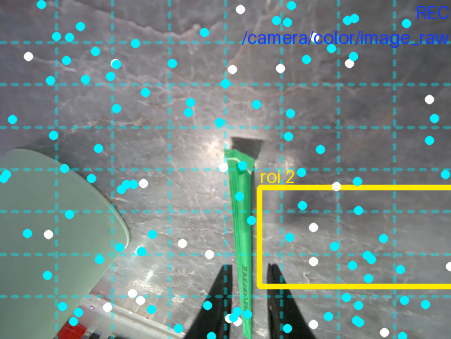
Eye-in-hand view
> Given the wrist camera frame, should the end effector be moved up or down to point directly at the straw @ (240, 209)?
up
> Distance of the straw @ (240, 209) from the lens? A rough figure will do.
roughly 100 mm
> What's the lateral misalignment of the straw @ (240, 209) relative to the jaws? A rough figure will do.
4 mm left
